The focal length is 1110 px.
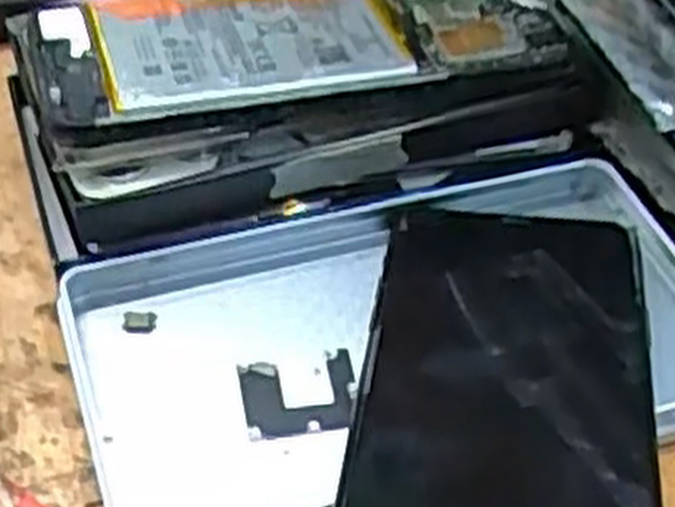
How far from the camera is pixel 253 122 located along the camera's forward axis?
33.2 cm

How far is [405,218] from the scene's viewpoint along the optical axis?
349 mm

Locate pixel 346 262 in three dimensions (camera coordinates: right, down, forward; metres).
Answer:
(0.003, 0.003, 0.346)

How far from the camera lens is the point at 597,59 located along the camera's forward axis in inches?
13.62

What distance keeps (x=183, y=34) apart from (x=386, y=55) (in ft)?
0.206

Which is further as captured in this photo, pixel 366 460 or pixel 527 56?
pixel 527 56

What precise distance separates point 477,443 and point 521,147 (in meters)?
0.121

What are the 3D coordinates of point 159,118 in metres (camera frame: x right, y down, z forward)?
(-0.052, -0.039, 0.324)

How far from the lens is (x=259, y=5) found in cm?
35.5

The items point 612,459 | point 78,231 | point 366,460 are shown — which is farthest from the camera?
point 612,459

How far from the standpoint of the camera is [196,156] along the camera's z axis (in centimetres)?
33.1

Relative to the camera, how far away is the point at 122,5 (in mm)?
357

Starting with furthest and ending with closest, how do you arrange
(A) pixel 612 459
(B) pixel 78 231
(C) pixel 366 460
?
(A) pixel 612 459 → (B) pixel 78 231 → (C) pixel 366 460

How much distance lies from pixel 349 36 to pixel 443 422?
13.3 centimetres

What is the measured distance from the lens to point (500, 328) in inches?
18.81

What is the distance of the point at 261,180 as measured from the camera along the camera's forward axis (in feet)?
1.105

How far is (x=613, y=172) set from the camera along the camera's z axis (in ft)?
1.188

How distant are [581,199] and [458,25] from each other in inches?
2.77

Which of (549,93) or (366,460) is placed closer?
(366,460)

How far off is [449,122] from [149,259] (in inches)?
3.96

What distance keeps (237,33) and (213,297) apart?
8.3cm

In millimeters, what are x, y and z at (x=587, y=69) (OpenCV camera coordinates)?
(78, -57, 349)

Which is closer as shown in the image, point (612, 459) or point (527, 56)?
point (527, 56)
